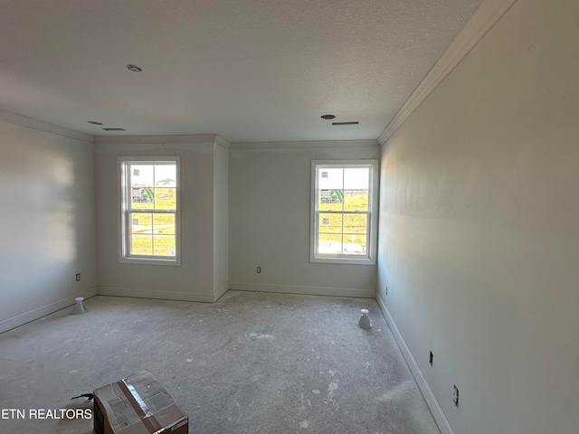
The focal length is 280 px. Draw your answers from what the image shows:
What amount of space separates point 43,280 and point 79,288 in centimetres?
56

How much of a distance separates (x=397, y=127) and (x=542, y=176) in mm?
2398

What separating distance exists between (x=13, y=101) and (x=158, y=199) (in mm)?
1922

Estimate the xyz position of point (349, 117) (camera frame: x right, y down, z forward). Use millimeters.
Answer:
(669, -1111, 3148)

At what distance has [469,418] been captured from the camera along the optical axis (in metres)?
1.49

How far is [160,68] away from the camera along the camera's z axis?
6.58 ft

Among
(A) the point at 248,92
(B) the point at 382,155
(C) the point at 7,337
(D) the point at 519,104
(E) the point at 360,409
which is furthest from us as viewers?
(B) the point at 382,155

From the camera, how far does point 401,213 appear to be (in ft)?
9.80

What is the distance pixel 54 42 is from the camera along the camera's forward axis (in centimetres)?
169

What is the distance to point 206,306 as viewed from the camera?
13.3 ft

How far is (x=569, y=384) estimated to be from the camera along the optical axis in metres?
0.88

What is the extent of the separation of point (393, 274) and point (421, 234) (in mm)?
1076

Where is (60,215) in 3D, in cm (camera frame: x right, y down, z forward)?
(-312, -2, 386)

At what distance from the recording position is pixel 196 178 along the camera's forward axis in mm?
4156

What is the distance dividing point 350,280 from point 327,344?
5.42 ft

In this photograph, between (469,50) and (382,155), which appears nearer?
(469,50)

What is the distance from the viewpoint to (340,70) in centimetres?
201

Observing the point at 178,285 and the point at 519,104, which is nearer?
the point at 519,104

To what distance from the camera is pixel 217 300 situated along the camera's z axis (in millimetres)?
4250

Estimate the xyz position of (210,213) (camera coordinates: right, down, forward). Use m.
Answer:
(-1.16, -0.05, 4.16)

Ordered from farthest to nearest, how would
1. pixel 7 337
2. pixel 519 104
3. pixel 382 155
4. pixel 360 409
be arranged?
1. pixel 382 155
2. pixel 7 337
3. pixel 360 409
4. pixel 519 104

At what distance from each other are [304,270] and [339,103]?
2.75m
